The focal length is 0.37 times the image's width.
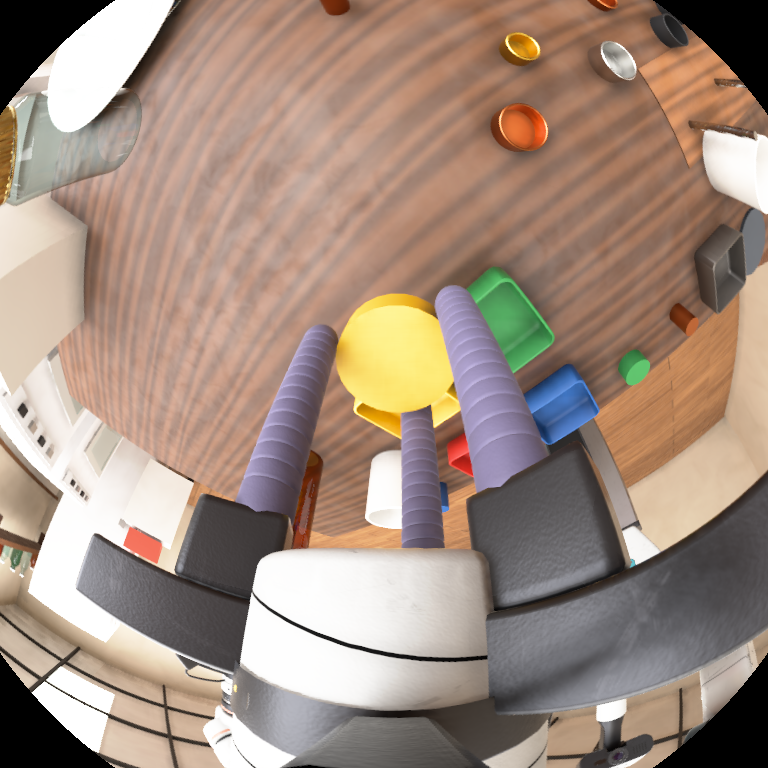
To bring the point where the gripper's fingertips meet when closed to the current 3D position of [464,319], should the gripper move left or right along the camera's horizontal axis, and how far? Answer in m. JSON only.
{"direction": "right", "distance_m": 0.020}

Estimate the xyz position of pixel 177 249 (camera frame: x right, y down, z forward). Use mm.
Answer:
(-213, -139, 214)

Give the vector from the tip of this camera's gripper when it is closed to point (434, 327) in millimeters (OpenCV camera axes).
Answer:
(15, -5, -24)

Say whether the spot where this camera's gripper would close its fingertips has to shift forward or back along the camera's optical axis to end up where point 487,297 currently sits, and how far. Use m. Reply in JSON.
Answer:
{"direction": "forward", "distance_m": 0.104}

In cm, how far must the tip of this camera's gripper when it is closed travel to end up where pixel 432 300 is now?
13.4

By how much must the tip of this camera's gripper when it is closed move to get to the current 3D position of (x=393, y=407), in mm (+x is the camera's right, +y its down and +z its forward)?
(-2, 31, 2)

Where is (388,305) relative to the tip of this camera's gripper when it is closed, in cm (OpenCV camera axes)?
(-0.5, -1.3, -2.7)

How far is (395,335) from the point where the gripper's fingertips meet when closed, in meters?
0.020

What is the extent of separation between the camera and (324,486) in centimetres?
50.8

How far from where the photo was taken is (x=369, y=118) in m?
0.147

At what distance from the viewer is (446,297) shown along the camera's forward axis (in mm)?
105

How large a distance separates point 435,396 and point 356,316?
0.176 ft

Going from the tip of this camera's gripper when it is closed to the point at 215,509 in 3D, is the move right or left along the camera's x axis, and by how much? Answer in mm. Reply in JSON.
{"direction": "left", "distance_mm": 47}

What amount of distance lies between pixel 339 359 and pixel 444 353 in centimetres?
4.7

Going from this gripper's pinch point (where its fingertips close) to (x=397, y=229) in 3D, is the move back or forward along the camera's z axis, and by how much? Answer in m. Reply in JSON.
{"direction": "forward", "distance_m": 0.071}

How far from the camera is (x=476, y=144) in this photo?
15.5 cm

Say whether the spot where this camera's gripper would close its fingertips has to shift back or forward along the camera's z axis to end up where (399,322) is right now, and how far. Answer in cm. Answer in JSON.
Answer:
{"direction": "back", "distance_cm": 2.4}

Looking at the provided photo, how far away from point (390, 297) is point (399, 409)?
0.055m

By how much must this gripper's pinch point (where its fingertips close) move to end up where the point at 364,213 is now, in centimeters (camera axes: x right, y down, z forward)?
(-2.2, -12.0, 6.2)

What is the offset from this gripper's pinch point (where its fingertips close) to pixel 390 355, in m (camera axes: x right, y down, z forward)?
(-0.003, 0.006, -0.015)
